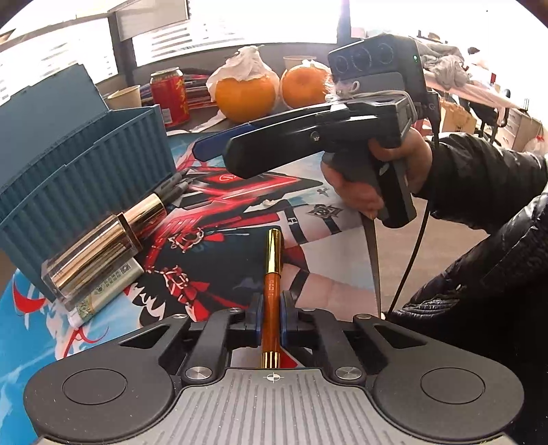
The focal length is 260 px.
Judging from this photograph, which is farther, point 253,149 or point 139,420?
point 253,149

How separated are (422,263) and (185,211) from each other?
115.9 cm

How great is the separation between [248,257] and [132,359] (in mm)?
146

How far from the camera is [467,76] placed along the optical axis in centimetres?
122.6

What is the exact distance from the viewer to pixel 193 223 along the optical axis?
0.776 feet

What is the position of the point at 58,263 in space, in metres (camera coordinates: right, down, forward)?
(-0.172, 0.019, 0.150)

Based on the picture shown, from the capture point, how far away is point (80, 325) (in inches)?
6.12

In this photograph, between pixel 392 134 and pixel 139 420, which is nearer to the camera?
pixel 139 420

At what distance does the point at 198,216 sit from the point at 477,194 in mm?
295

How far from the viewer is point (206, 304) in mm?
175

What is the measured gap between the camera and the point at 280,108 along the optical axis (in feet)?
1.42

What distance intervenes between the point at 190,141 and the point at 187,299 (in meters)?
0.28

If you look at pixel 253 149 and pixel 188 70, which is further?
pixel 188 70

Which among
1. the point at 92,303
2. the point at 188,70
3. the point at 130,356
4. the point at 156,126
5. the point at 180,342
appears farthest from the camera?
the point at 188,70

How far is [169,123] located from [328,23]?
42.7cm

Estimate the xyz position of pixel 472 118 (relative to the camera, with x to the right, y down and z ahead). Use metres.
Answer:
(1.994, -1.223, 1.835)

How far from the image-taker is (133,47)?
518 millimetres

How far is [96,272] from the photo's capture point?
0.17 meters

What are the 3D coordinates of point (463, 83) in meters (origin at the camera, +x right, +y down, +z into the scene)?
(1.398, -1.161, 1.272)

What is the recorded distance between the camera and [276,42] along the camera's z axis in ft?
1.60

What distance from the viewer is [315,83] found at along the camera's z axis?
1.171ft

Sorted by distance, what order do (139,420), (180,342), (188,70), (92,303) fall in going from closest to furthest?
(139,420)
(180,342)
(92,303)
(188,70)

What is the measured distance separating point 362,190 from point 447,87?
1.97 m
